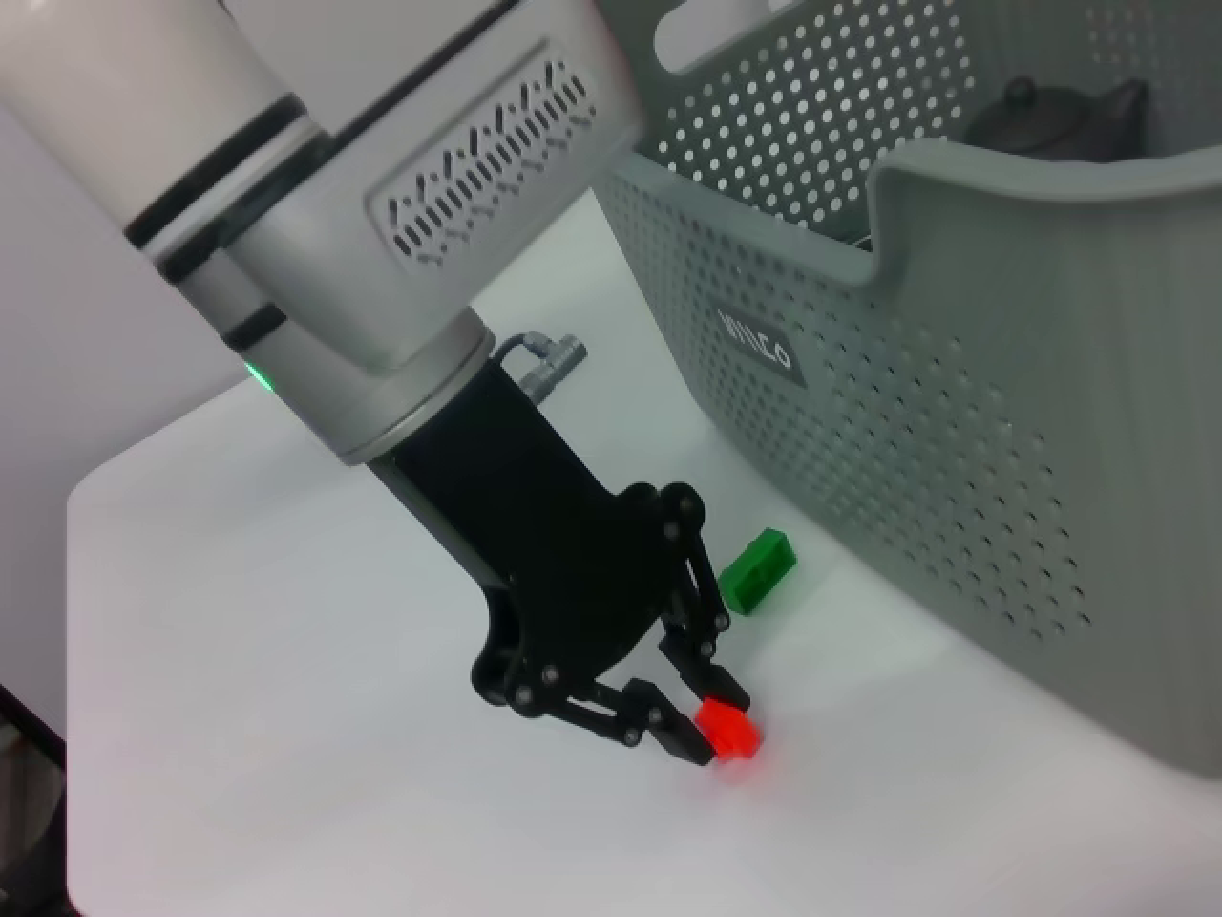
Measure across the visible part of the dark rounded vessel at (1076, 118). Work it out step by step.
Actual span ≈ 7.3 cm
Edge pixels: (977, 117), (1145, 120)
Span in pixels = √((1145 - 977)² + (120 - 117)²) = 168 px
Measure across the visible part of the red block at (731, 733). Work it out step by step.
Actual span ≈ 2.3 cm
Edge pixels: (710, 698), (747, 759)
Span in pixels = √((747 - 710)² + (759 - 698)²) = 71 px
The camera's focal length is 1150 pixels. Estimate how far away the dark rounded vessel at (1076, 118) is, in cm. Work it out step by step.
Depth = focal length · actual span / span in pixels = 1150 · 7.3 / 168 = 50.0 cm
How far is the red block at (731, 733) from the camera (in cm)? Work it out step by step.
Depth = focal length · actual span / span in pixels = 1150 · 2.3 / 71 = 37.3 cm
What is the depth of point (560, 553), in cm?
31.5
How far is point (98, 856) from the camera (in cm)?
47.8
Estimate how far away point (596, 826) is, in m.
0.385
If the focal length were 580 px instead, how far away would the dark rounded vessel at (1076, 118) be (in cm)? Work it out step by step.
Depth = focal length · actual span / span in pixels = 580 · 7.3 / 168 = 25.2 cm
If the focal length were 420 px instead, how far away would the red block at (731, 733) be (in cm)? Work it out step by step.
Depth = focal length · actual span / span in pixels = 420 · 2.3 / 71 = 13.6 cm
